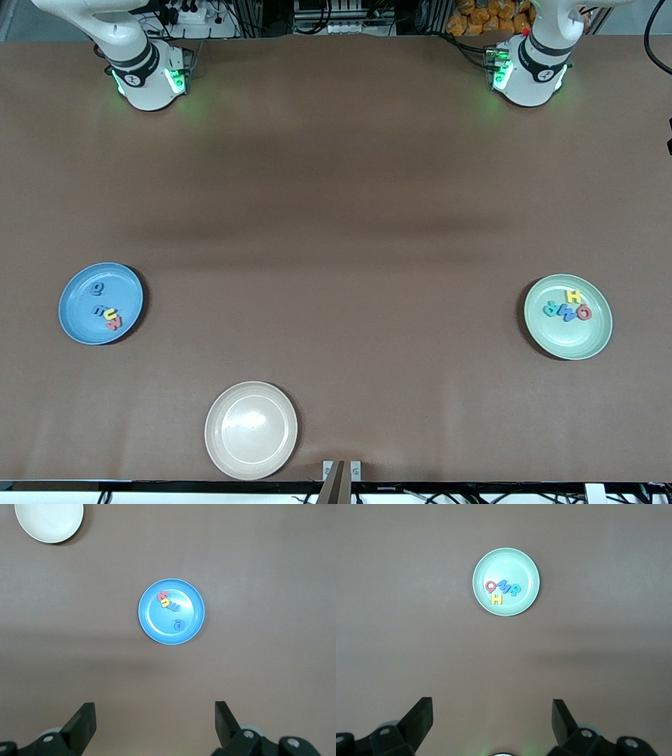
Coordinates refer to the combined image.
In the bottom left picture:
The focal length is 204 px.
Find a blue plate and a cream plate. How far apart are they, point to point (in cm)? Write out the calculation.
Blue plate: at (190, 602), depth ≈ 62.4 cm
Cream plate: at (49, 520), depth ≈ 60.1 cm
Difference in the image plane ≈ 48.9 cm
Depth difference = 62.4 − 60.1 = 2.3 cm
Distance = √(difference in the image plane² + depth difference²) = √(48.9² + 2.3²) = 49.0 cm
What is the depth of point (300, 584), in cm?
61.5
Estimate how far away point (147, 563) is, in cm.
61.8
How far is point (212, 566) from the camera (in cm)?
61.5
